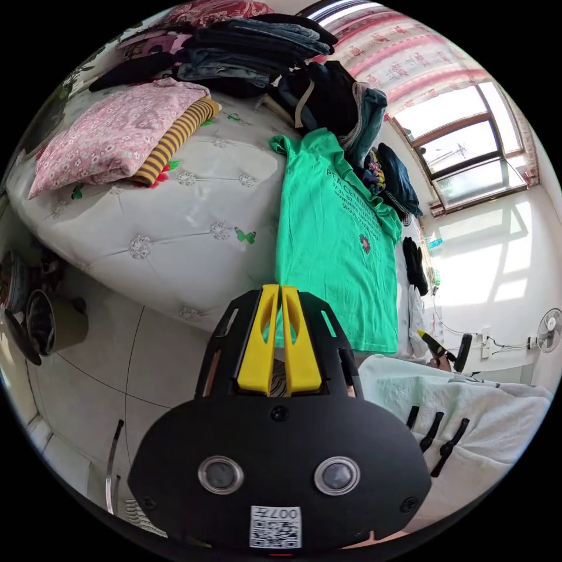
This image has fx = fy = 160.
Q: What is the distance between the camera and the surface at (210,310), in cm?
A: 23 cm
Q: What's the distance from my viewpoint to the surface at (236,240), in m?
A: 0.26 m
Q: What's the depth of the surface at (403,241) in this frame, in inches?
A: 34 in
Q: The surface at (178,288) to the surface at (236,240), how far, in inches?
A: 5 in
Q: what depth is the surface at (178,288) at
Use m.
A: 0.21 m
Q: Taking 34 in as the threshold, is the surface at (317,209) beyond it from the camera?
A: no
